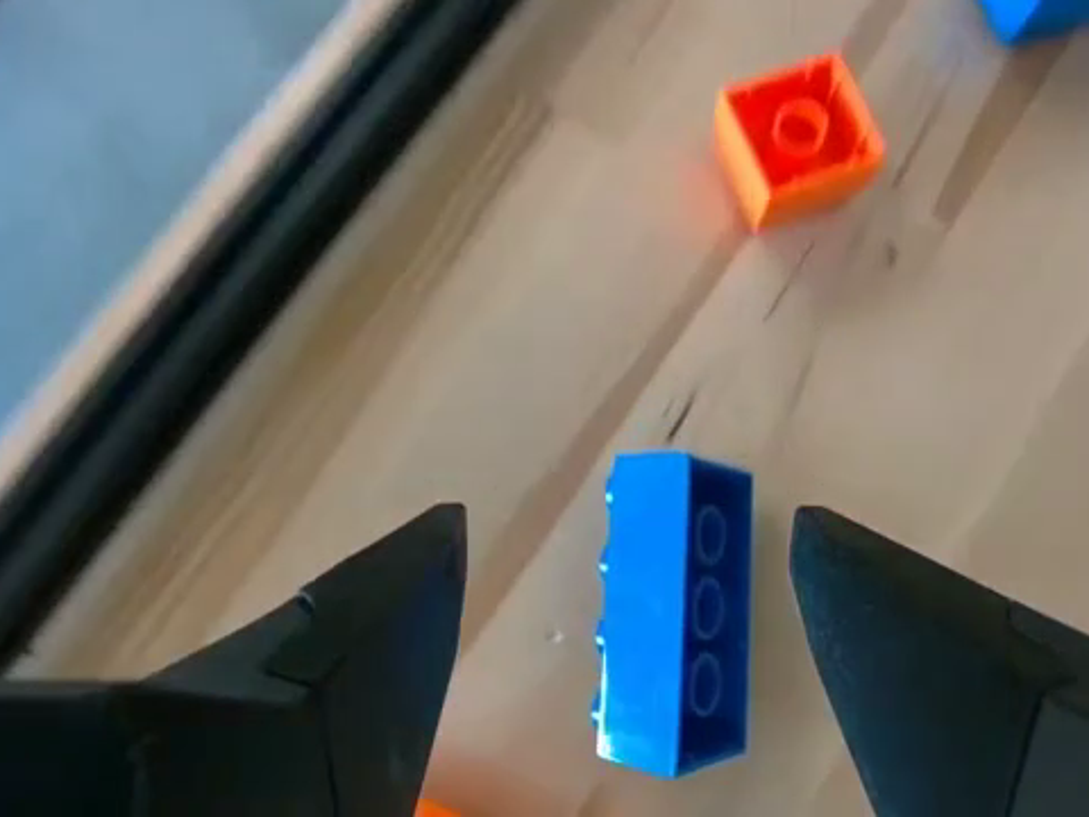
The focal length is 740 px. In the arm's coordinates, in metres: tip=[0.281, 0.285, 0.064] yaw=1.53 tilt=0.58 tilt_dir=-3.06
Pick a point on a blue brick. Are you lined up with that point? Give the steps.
Blue brick: at (674, 607)
Going straight down, the gripper lands at: (641, 556)
Offset right in the image ~ 0.006 m
Offset up in the image ~ -0.010 m
Image right, in the arm's axes = (cos(yaw), sin(yaw)) = (cos(1.53), sin(1.53)) = (0.041, 0.999)
Image up, in the arm's axes = (-sin(yaw), cos(yaw)) = (-0.999, 0.041)
Move = offset right * image right + offset up * image up = 0.006 * (0.041, 0.999) + (-0.010) * (-0.999, 0.041) = (0.010, 0.006) m
New position = tip + move = (0.281, 0.285) + (0.010, 0.006) = (0.291, 0.291) m
Distance to move = sqrt(0.010**2 + 0.006**2) = 0.012 m
Lined up (within 0.02 m)? 0.012 < 0.02, so yes
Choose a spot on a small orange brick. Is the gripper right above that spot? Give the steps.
Small orange brick: at (799, 137)
Going straight down, the gripper lands at: (641, 556)
Offset right in the image ~ 0.042 m
Offset up in the image ~ 0.104 m
Image right, in the arm's axes = (cos(yaw), sin(yaw)) = (cos(1.53), sin(1.53)) = (0.041, 0.999)
Image up, in the arm's axes = (-sin(yaw), cos(yaw)) = (-0.999, 0.041)
Move = offset right * image right + offset up * image up = 0.042 * (0.041, 0.999) + 0.104 * (-0.999, 0.041) = (-0.102, 0.046) m
New position = tip + move = (0.281, 0.285) + (-0.102, 0.046) = (0.179, 0.331) m
Distance to move = sqrt((-0.102)**2 + 0.046**2) = 0.112 m
Lined up (within 0.02 m)? 0.112 >= 0.02, so no
